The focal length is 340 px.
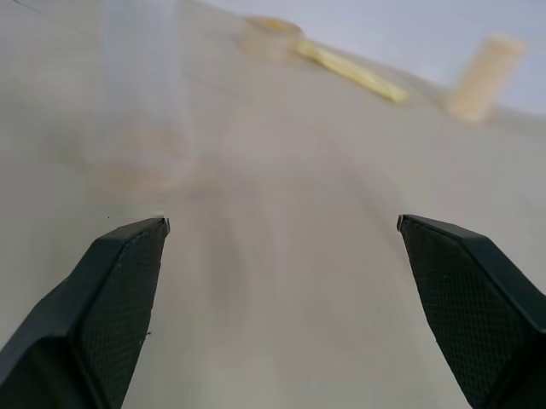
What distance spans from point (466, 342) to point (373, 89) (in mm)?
479

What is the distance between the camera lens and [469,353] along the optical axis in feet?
0.23

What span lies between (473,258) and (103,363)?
0.249ft

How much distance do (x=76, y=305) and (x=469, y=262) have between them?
76 mm

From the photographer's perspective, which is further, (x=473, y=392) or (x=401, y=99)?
(x=401, y=99)

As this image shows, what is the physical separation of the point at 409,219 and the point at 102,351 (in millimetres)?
83

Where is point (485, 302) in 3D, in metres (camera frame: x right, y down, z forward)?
(0.042, 0.019, 0.065)

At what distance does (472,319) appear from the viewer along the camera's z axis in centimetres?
6.8

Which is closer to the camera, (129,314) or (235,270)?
(129,314)

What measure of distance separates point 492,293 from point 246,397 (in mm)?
112

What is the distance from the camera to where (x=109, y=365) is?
6.4 centimetres

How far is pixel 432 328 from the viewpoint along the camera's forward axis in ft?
0.27

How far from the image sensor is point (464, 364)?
0.232ft

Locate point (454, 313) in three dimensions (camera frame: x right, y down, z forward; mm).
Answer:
(41, 24, 74)

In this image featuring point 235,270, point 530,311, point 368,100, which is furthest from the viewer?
point 368,100

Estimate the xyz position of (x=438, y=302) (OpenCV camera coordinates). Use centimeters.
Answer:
(4.1, 2.4, 8.0)

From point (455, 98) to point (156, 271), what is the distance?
1.694 ft

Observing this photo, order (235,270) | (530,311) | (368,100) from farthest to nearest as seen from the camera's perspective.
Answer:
(368,100) > (235,270) > (530,311)

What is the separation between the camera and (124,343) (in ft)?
0.23

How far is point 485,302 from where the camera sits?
65mm

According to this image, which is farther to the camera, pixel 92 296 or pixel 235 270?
pixel 235 270

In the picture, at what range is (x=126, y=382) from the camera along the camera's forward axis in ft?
0.23

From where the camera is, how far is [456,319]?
73 mm
